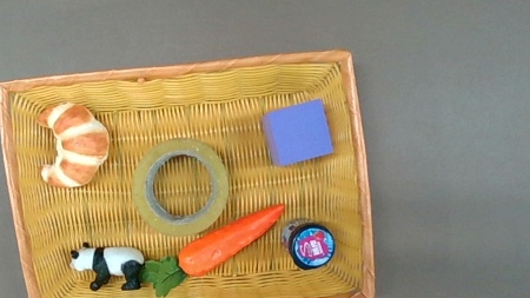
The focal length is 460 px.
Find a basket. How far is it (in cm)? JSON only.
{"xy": [213, 104], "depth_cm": 55.9}
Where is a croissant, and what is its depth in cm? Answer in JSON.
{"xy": [81, 137], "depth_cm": 51.7}
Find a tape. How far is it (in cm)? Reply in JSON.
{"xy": [173, 225], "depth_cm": 52.5}
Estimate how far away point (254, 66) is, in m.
0.502
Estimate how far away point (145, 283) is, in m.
0.558
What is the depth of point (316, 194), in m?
0.559
